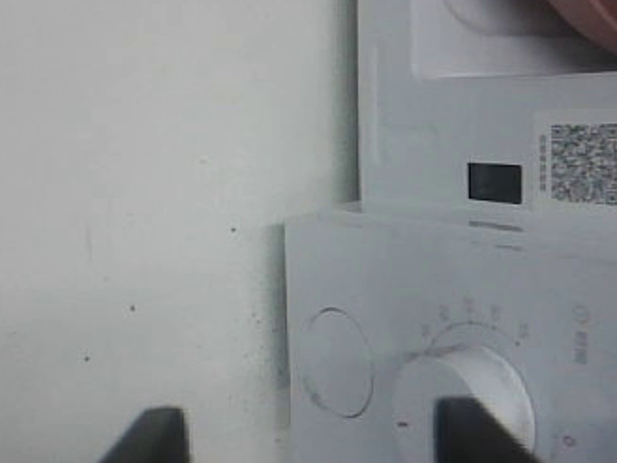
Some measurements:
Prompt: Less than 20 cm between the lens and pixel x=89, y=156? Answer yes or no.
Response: No

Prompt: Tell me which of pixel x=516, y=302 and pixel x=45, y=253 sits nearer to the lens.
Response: Pixel x=516, y=302

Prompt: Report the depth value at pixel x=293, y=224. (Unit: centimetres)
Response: 30.6 cm

